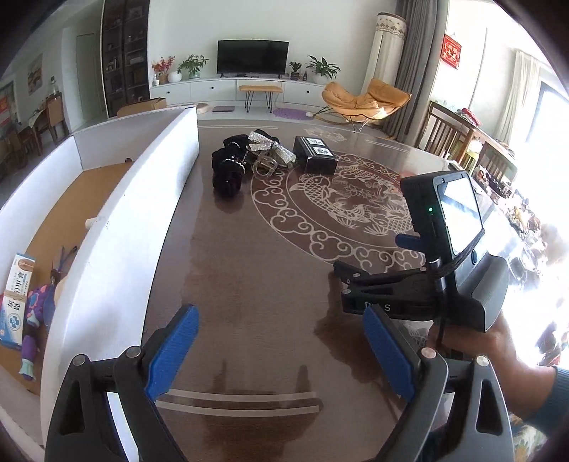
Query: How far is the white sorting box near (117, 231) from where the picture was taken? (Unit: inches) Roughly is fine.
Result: 5 inches
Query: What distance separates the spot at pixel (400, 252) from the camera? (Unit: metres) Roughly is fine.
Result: 0.27 metres
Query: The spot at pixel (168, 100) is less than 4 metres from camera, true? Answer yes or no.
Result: Yes
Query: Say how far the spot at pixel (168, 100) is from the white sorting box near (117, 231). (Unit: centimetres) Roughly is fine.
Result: 309 centimetres
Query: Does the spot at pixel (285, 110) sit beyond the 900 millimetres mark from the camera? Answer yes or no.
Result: Yes
